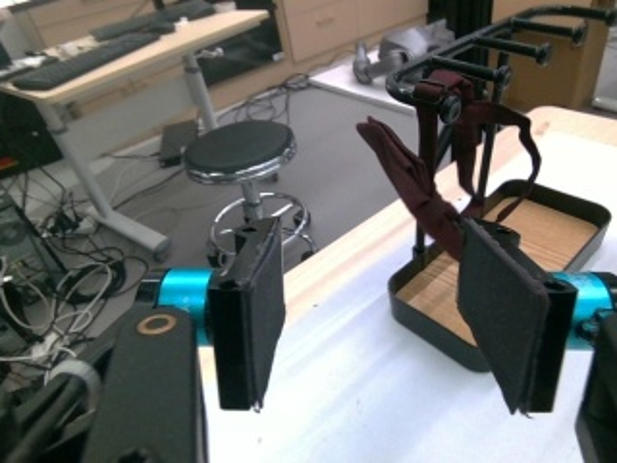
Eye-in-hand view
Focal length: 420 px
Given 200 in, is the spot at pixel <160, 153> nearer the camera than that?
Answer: Yes.
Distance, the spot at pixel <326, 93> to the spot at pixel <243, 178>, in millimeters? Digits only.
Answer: 1696
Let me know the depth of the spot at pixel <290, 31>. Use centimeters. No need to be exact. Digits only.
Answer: 265
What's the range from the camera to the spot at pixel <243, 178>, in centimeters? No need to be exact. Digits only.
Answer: 108
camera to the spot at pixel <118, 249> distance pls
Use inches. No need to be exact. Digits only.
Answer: 64
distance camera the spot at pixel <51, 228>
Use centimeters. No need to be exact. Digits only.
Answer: 173
